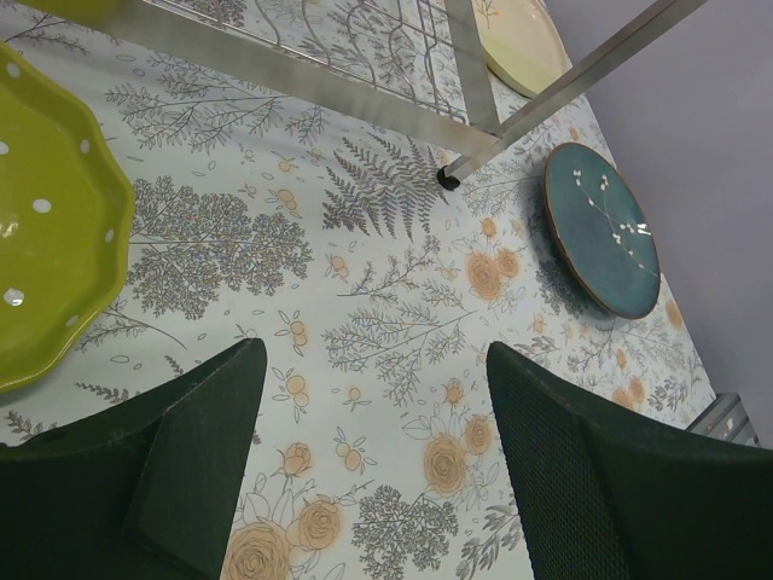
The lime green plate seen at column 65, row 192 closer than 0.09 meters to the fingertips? nope
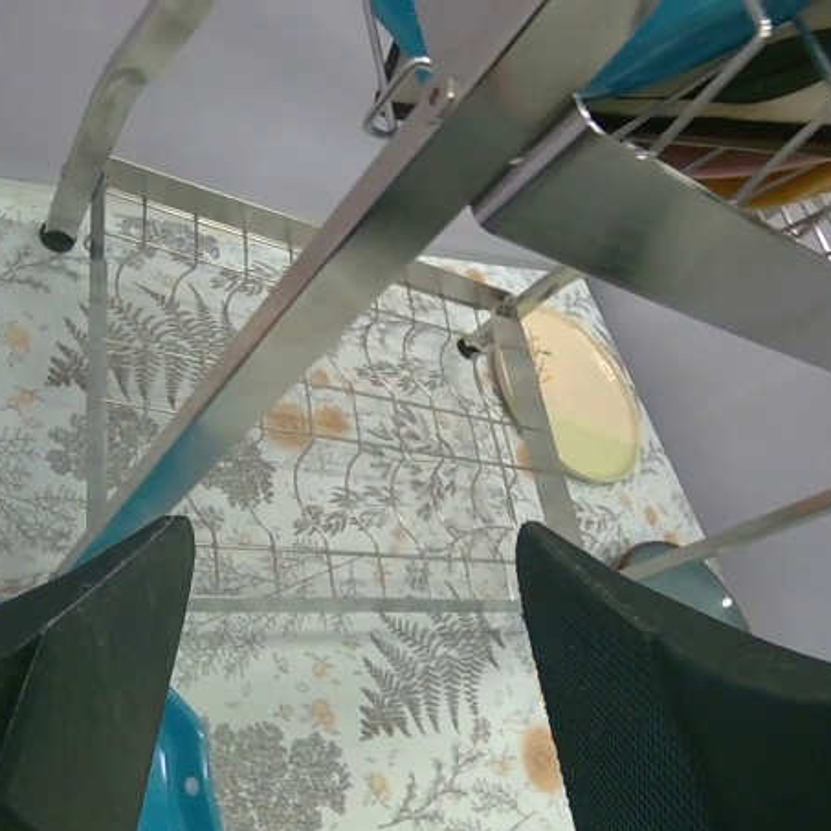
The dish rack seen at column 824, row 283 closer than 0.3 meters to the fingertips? yep
